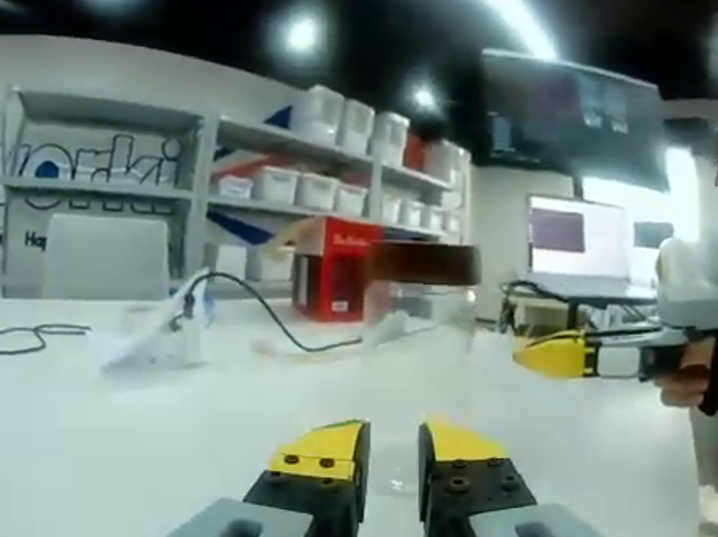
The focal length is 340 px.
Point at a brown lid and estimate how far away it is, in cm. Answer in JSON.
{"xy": [393, 261], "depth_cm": 20.4}
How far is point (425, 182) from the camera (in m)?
3.247
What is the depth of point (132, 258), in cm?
90.6
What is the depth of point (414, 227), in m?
3.203
